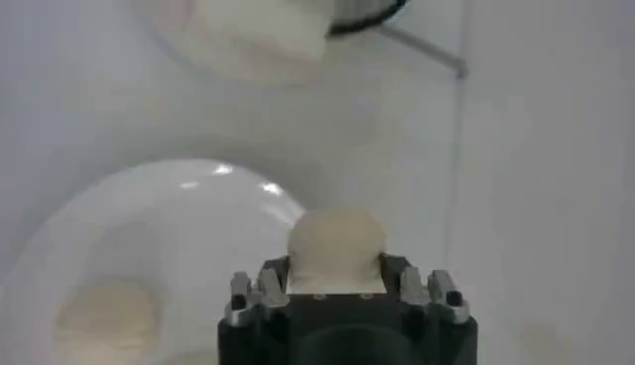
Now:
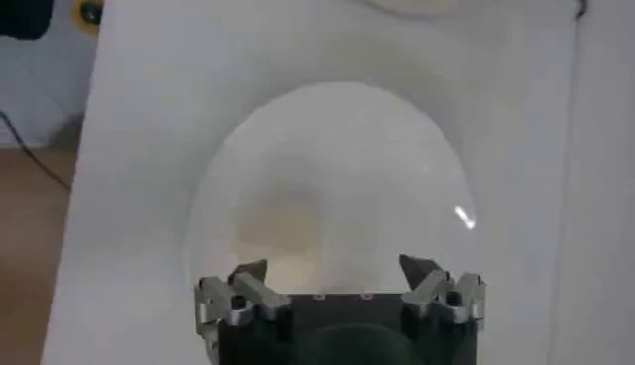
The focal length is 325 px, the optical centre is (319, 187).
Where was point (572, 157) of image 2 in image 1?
[454, 208]
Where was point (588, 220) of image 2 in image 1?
[463, 273]
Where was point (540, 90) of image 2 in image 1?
[419, 145]
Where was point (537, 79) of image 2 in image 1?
[415, 135]
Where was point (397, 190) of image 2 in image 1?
[252, 255]
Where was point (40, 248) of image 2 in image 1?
out of view
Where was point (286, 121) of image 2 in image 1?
[120, 197]
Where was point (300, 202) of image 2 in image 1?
[140, 274]
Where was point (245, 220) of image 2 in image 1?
[75, 297]
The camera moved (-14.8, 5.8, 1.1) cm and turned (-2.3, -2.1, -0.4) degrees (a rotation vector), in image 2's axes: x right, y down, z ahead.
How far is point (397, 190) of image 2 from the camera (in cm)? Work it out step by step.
Same point in image 1: (252, 255)
Lens distortion: small
Without the rotation = (252, 255) rotated by (2.3, 2.1, 0.4) degrees = (264, 241)
Parallax in x = 264 - 397 = -133 px
Pixels from centre = 264 - 319 = -55 px
Depth = (focal length × move right - pixels from centre × move ahead) / parallax = (325 × (-14.8) - (-55) × 1.1) / (-133) = (-4810 - (-60.5)) / (-133) = -4749.5 / (-133) = 35.7 cm
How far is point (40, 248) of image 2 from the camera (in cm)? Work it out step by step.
Same point in image 1: out of view, so can't triangulate
Estimated depth ≈ 74.8 cm
